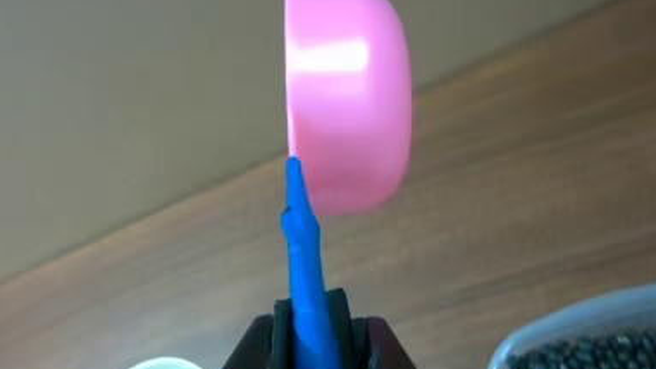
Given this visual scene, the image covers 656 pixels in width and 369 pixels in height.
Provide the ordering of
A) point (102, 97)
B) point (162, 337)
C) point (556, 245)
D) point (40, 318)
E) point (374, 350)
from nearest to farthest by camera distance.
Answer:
point (374, 350)
point (556, 245)
point (102, 97)
point (162, 337)
point (40, 318)

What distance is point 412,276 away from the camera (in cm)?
49.6

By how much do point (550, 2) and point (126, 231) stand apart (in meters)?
0.560

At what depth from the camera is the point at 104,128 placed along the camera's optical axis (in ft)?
1.921

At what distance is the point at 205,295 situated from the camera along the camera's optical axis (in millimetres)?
600

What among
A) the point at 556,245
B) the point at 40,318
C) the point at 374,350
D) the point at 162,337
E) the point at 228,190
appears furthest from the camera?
the point at 40,318

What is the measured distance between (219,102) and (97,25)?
0.143 meters

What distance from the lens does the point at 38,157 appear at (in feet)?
1.996

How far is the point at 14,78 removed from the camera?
51.9 centimetres

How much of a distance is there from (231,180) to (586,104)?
39.2 centimetres

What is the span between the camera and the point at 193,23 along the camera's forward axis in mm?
497

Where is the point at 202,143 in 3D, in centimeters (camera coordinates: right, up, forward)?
(-14.1, 4.6, 62.4)

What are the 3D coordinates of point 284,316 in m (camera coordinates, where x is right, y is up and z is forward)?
(-0.007, -0.021, 0.090)

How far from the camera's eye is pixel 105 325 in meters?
0.653

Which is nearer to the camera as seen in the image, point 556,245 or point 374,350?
point 374,350

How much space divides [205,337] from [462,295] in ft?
0.864

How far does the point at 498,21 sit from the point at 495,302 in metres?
0.271

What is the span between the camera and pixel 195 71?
21.31 inches

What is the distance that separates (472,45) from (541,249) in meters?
0.221

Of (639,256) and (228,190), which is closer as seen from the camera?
(639,256)

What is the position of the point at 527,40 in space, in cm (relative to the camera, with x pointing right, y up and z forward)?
(20.3, 14.7, 55.9)

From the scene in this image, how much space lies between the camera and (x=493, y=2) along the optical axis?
520mm

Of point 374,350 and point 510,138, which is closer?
point 374,350
